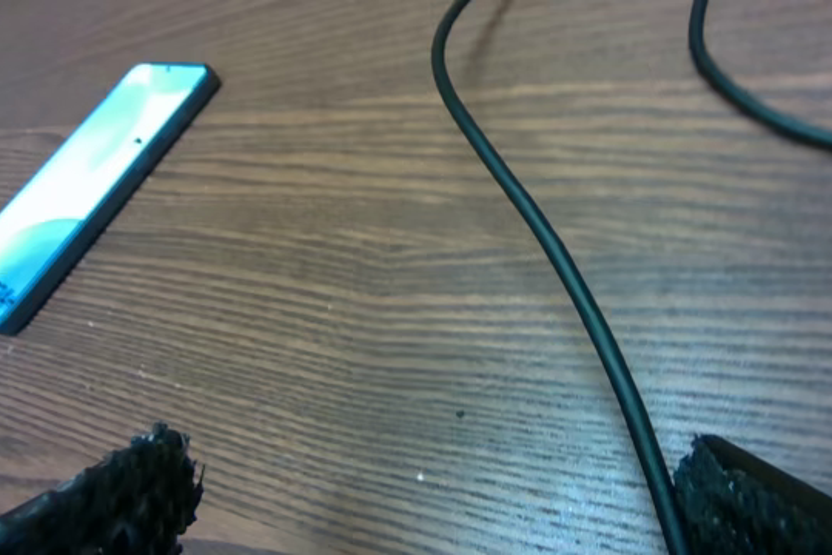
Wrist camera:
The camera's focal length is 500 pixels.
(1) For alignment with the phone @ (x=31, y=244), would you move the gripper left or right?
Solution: Left
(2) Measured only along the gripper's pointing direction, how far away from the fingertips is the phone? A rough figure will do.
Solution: 141 millimeters
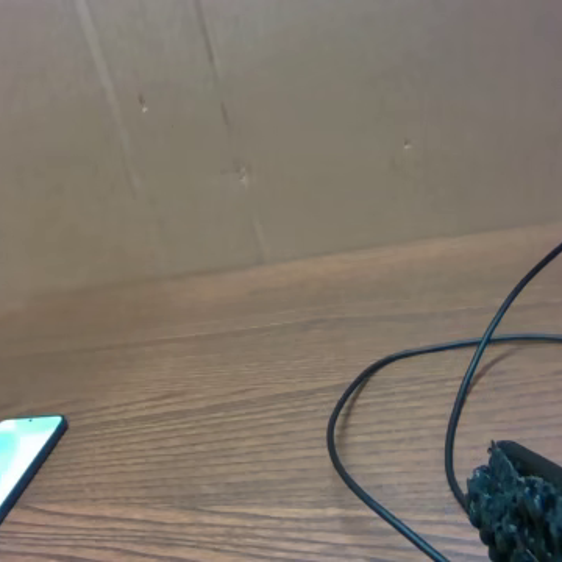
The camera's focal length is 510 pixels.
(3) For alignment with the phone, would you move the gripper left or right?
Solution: Left
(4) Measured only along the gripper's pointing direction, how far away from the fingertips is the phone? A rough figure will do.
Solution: 258 millimeters
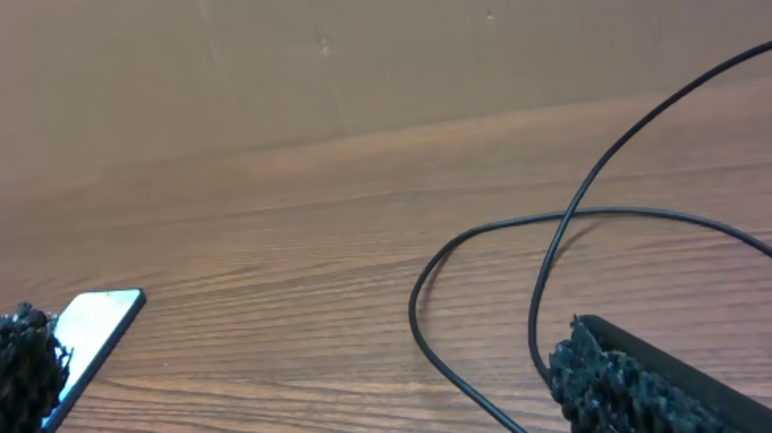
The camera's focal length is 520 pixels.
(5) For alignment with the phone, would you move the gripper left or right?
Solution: Left
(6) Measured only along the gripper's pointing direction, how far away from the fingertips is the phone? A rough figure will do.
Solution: 262 millimeters
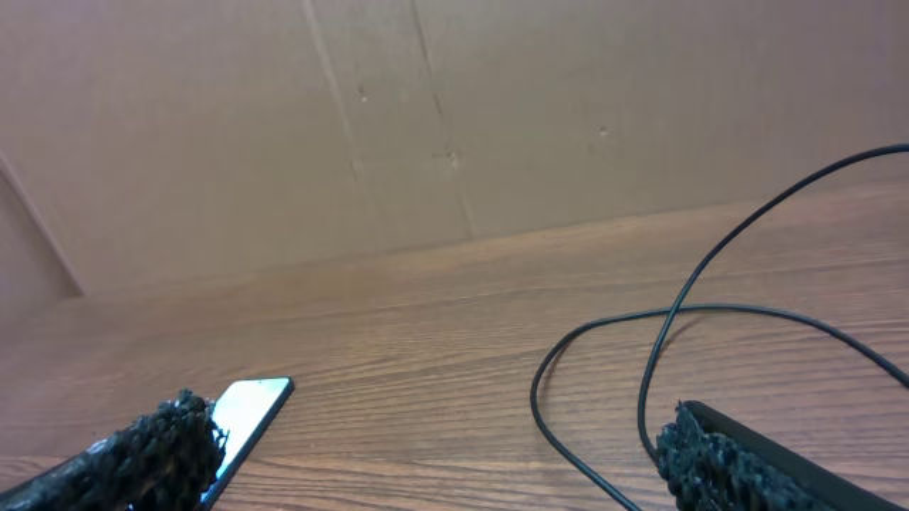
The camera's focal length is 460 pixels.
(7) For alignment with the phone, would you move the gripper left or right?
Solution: Left
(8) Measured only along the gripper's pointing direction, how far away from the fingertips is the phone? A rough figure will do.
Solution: 262 millimeters
